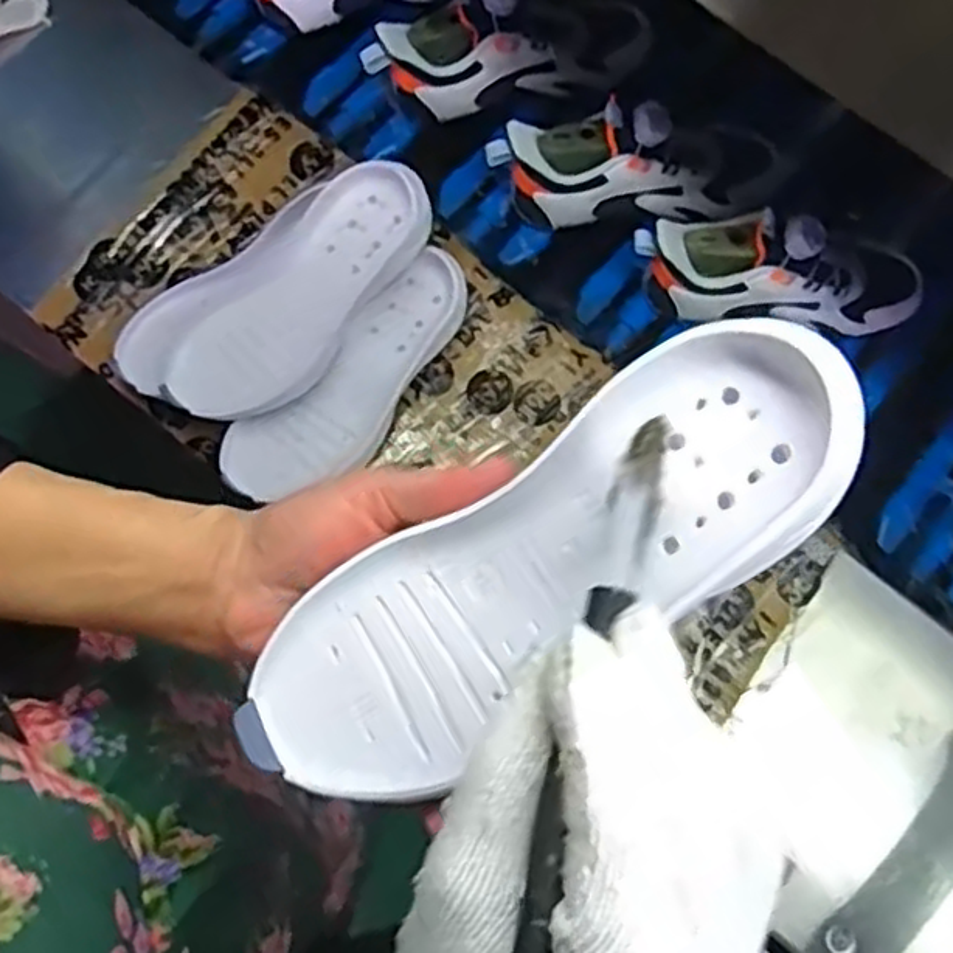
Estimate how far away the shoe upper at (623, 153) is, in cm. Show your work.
Opposite edges: (511, 169), (777, 152)
Physical size ≈ 19.6 cm
Size in pixels = sqrt((777 - 511)^2 + (169 - 152)^2) = 267 px
Focal length ≈ 930 px
Depth = focal length * physical size / size in pixels = 930 * 19.6 / 267 = 68.3 cm
